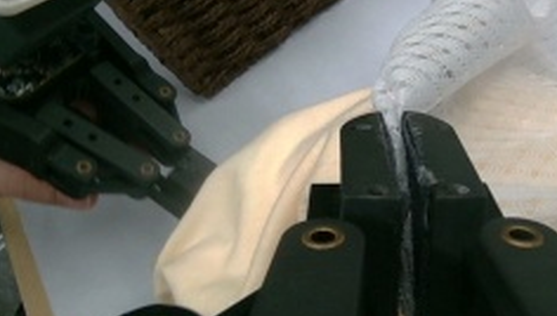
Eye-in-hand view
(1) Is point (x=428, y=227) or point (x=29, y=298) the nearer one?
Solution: Point (x=428, y=227) is closest.
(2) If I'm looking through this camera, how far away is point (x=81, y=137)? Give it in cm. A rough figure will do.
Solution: The camera is 21 centimeters from point (x=81, y=137).
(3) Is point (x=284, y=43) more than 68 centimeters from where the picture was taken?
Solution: nope
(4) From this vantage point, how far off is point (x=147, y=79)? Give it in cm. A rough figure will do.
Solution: Looks like 23 centimeters.
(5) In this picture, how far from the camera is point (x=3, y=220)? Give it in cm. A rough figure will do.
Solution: Its depth is about 38 centimeters.
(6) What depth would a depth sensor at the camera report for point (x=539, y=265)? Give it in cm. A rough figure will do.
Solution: Point (x=539, y=265) sits about 6 centimeters away.
